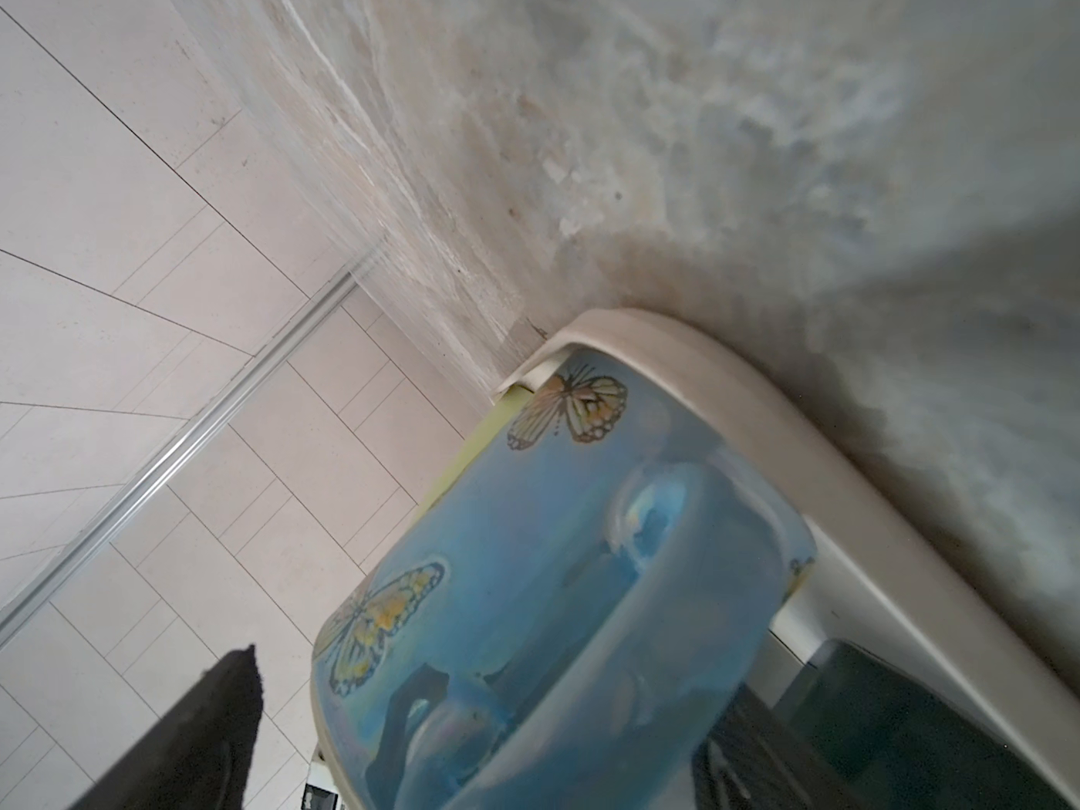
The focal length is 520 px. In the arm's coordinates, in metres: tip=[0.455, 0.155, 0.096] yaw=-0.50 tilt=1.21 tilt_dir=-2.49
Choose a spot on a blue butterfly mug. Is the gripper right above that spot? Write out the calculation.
Blue butterfly mug: pixel (457, 718)
Spot straight below the gripper: (745, 386)
Error right in the picture ≈ -0.001 m
Error up in the picture ≈ 0.015 m (measured parallel to the ground, though from here the point appears below the landing spot)
Picture right, in the arm's axes = (cos(yaw), sin(yaw)) = (cos(-0.50), sin(-0.50)) = (0.878, -0.479)
Picture up, in the arm's axes = (-sin(yaw), cos(yaw)) = (0.479, 0.878)
Move = error right × picture right + error up × picture up = -0.001 × (0.878, -0.479) + 0.015 × (0.479, 0.878) = (0.006, 0.014) m
New position = tip + move = (0.455, 0.155) + (0.006, 0.014) = (0.461, 0.169) m
Length of the move = √(0.006² + 0.014²) = 0.015 m
Lined up (within 0.02 m)? 0.015 < 0.02, so yes
